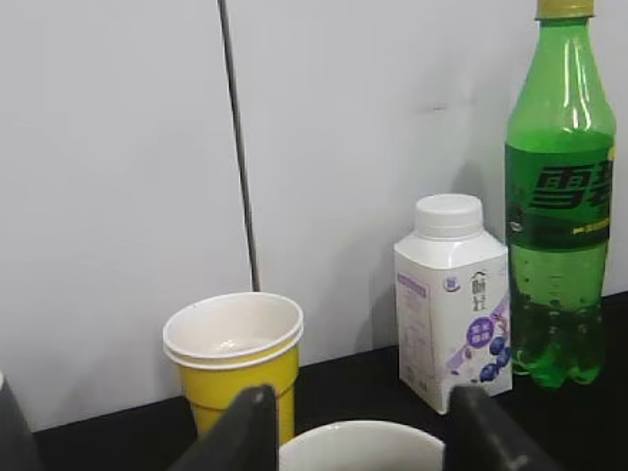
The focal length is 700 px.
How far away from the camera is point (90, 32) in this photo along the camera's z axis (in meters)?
0.387

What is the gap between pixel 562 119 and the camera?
380 millimetres

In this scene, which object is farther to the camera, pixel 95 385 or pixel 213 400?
pixel 95 385

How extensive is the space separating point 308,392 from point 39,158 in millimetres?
210

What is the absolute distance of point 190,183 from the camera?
42.6cm

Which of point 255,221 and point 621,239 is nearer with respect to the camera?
point 255,221

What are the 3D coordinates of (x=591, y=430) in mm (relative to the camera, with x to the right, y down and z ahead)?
(153, 107, 383)

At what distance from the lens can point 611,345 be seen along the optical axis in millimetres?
470

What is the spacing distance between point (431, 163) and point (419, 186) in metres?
0.017

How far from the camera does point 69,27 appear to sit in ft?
1.256

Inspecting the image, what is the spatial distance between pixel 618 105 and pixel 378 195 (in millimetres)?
197

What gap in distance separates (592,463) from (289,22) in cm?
29.5

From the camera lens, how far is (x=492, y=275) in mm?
397

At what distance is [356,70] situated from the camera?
43.8 centimetres

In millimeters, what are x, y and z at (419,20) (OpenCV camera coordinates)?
(66, -134, 442)

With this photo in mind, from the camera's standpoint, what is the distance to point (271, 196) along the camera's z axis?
443mm

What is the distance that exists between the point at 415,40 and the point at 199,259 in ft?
0.634

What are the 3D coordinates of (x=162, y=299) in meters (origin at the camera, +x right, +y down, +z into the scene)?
(-0.094, 0.040, 0.440)

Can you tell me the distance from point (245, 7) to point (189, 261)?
15.4cm

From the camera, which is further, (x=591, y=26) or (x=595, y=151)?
(x=591, y=26)

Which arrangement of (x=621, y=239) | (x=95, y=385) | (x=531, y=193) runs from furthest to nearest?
(x=621, y=239), (x=95, y=385), (x=531, y=193)

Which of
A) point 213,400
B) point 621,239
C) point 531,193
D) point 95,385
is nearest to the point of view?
point 213,400

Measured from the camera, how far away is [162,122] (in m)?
0.411
